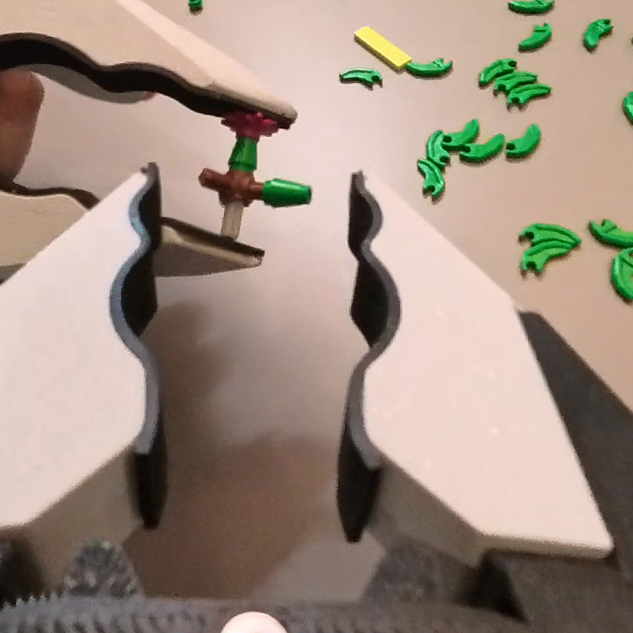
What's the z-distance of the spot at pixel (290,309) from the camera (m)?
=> Around 0.216 metres.
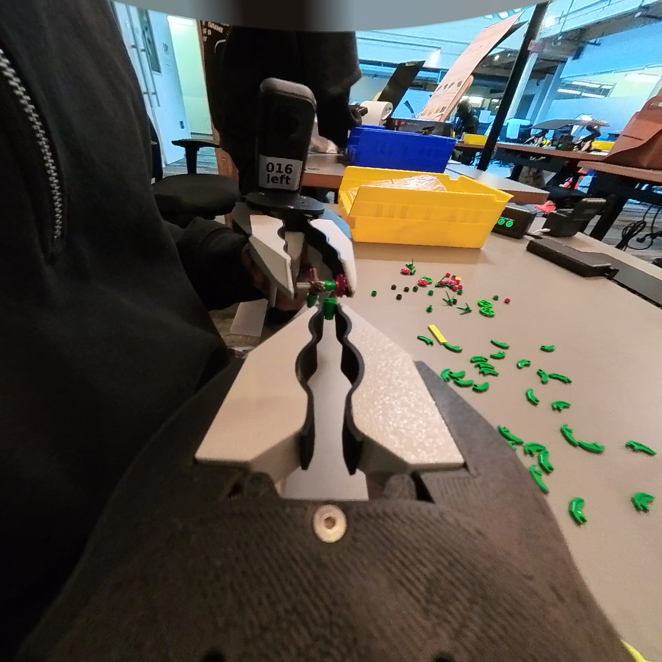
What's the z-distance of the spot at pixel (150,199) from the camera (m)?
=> Around 0.202 metres.
